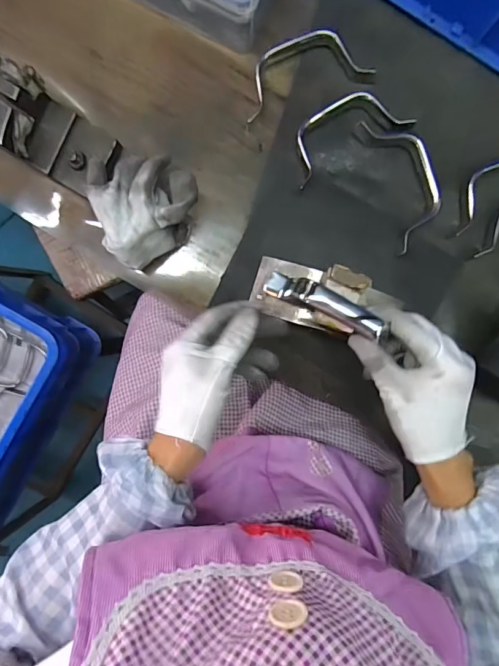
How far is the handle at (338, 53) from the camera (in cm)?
40.3
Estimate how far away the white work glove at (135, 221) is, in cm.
40.2
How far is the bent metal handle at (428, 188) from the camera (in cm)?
41.2
